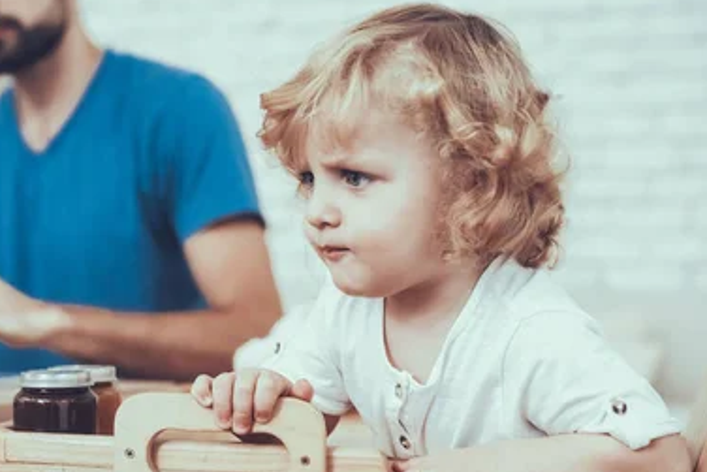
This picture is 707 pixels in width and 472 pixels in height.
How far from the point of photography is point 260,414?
1058 millimetres

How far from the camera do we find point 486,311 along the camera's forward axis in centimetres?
118

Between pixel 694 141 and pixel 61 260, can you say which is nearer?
pixel 61 260

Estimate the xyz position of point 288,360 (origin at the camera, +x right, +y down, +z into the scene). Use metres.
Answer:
(-0.07, 0.13, 1.29)

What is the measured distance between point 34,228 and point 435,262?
1005 mm

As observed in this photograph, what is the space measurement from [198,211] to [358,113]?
0.85 meters

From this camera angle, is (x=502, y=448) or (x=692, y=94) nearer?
(x=502, y=448)

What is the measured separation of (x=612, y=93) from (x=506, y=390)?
270cm

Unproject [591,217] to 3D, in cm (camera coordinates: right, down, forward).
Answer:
(70, -6, 373)

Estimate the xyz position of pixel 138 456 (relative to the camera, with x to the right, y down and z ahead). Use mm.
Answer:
(-181, 185, 1056)

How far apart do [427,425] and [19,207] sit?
1038 millimetres

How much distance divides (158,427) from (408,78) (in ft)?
1.26

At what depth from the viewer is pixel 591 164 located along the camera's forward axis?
373 centimetres

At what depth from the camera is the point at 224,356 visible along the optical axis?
1.91 m

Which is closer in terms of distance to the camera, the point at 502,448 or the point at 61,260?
the point at 502,448

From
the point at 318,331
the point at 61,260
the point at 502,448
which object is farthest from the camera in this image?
the point at 61,260

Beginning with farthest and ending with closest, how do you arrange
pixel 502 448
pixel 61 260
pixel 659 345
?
pixel 659 345 → pixel 61 260 → pixel 502 448

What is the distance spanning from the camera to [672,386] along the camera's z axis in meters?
3.45

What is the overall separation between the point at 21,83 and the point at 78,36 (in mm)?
127

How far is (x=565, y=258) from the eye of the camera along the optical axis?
3.72 meters

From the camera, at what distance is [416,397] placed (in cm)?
118

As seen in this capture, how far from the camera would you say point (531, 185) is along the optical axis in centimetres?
121

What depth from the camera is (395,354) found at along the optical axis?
1.24 metres
